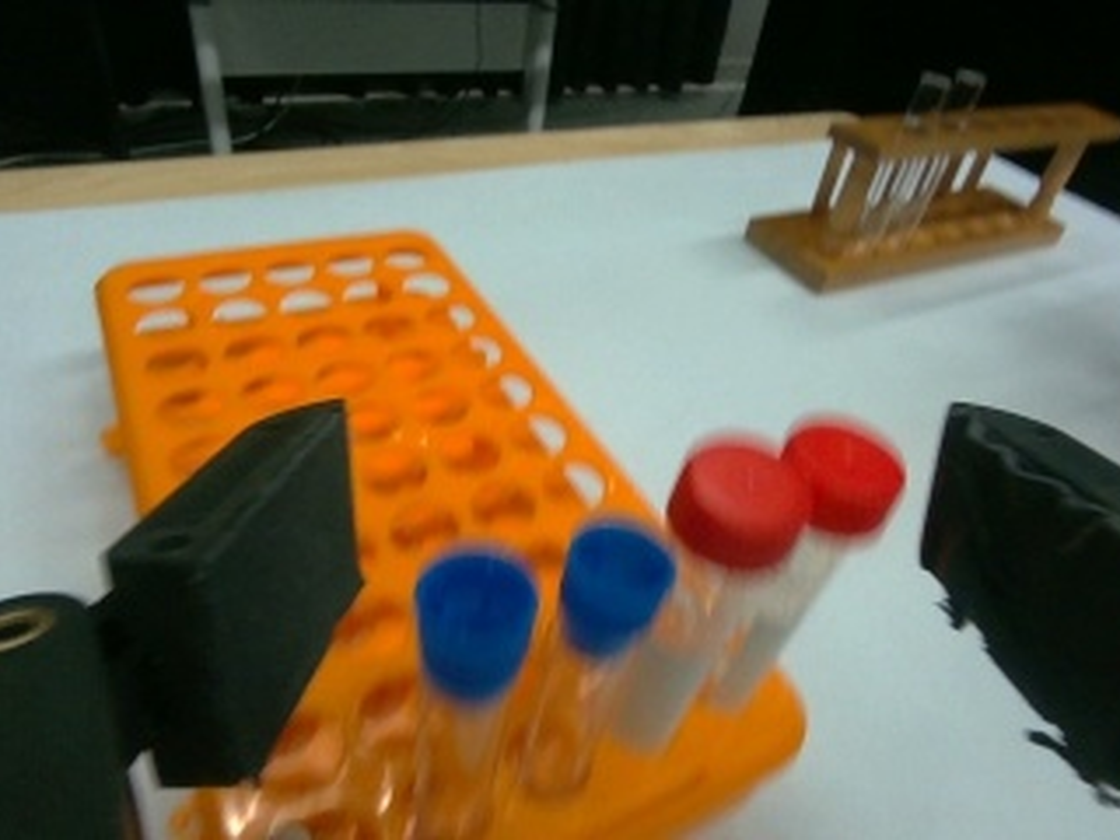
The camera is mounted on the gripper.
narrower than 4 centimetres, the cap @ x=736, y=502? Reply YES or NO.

YES

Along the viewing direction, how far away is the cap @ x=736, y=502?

11.2 centimetres

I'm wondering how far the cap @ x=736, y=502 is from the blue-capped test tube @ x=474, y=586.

4.0 centimetres

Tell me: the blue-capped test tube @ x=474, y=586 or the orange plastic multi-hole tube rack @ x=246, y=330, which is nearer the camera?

The blue-capped test tube

